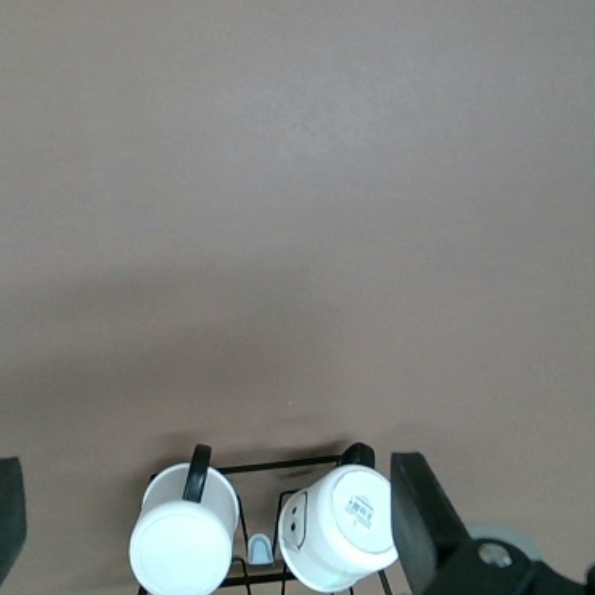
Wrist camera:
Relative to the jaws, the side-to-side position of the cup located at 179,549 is five centimetres left.
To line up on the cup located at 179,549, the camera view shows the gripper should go down.
